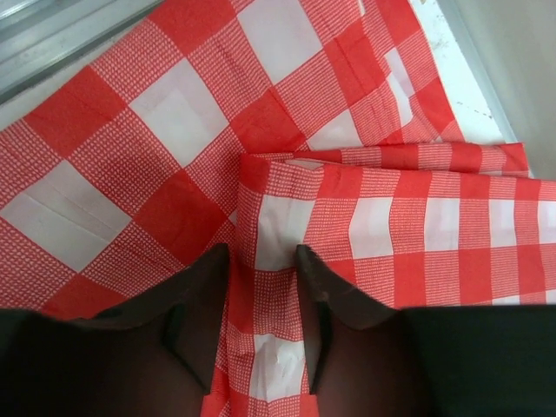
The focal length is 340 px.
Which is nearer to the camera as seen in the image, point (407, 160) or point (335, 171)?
point (335, 171)

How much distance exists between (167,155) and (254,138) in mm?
40

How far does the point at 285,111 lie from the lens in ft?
0.509

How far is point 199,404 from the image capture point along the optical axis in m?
0.096

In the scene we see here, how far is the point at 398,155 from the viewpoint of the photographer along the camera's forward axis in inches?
7.39

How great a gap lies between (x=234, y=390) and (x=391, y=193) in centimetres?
12.1

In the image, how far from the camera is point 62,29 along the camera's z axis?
141 millimetres

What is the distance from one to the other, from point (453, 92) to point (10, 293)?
26.5 cm

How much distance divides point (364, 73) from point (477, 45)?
13.1 centimetres

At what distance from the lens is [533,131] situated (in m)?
0.260

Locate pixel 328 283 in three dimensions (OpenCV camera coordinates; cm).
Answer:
(1.4, 2.0, 9.6)

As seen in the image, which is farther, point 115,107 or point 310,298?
point 115,107

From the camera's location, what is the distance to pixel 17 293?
0.382 feet

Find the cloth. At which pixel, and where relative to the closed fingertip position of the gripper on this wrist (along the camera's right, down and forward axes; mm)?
[347, 130], offset (41, -59, 25)

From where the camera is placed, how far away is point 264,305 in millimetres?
141

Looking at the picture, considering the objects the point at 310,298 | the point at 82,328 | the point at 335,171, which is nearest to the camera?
the point at 82,328

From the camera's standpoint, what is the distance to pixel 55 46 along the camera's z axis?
0.141 metres

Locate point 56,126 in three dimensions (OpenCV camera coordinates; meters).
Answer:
(-0.077, -0.030, 0.116)
